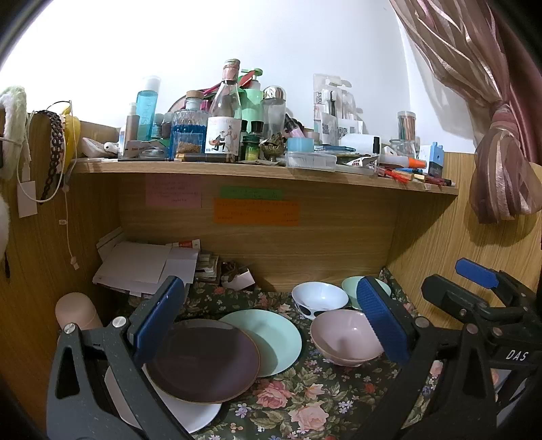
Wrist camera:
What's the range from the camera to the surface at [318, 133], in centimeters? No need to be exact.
40 cm
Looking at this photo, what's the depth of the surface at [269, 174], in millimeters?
259 mm
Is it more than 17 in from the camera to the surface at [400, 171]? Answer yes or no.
no
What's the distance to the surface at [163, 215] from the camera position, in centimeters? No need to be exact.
46 cm
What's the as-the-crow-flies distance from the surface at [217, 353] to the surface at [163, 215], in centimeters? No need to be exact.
34 cm
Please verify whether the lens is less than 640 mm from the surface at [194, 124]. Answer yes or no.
yes
